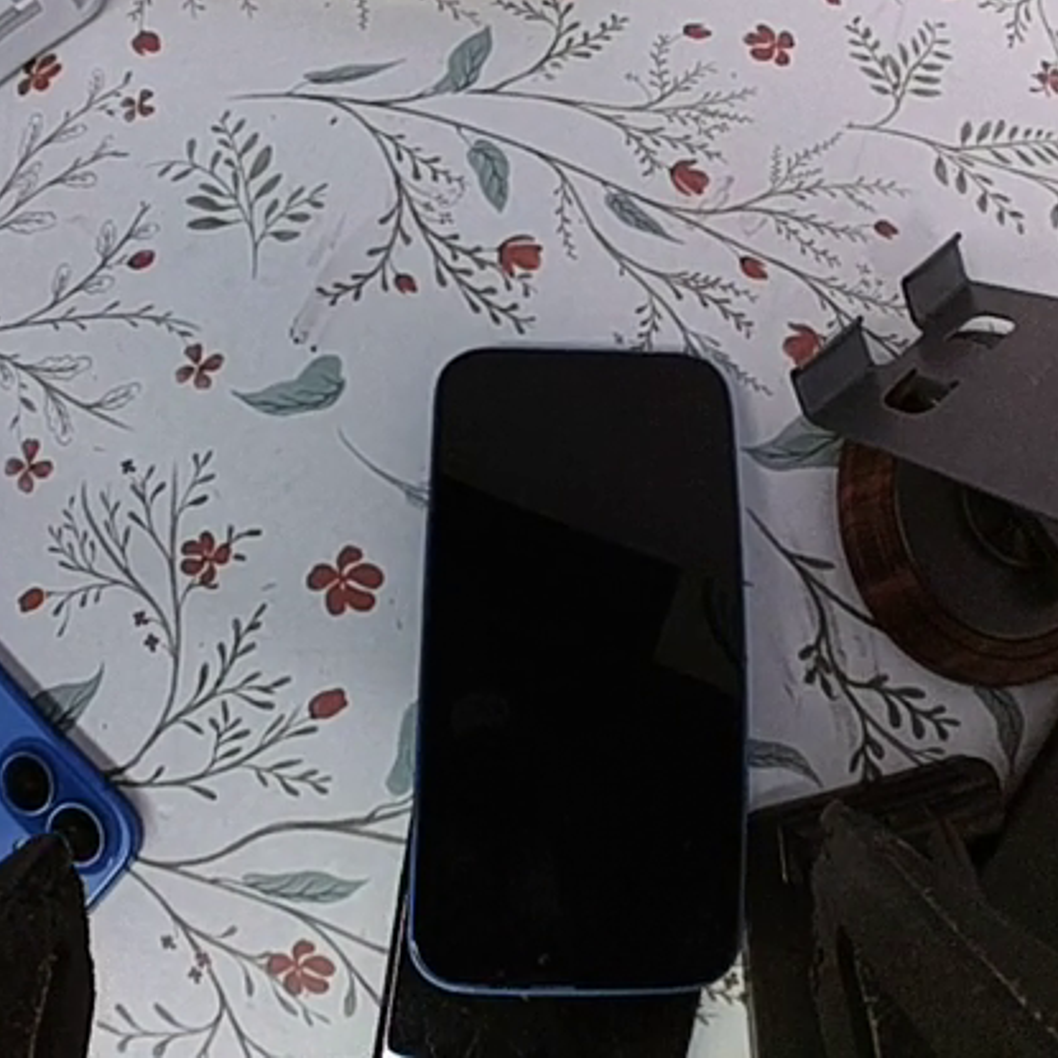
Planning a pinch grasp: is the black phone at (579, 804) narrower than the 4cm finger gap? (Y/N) N.
